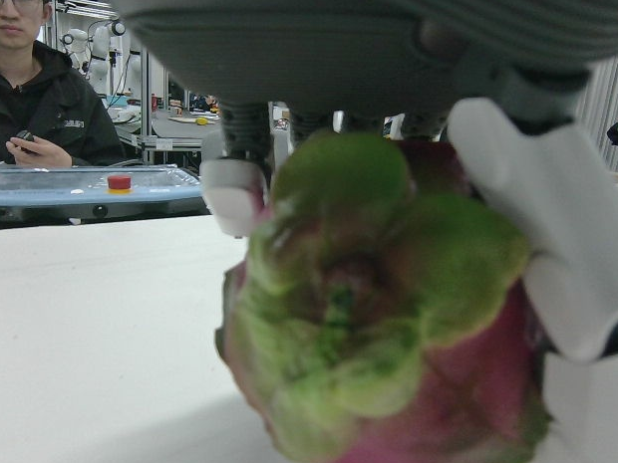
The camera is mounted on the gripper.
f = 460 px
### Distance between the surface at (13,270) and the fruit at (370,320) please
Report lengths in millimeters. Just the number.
395

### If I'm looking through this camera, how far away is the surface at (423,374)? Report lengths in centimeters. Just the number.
8.3

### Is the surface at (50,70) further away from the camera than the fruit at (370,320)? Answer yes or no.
Yes

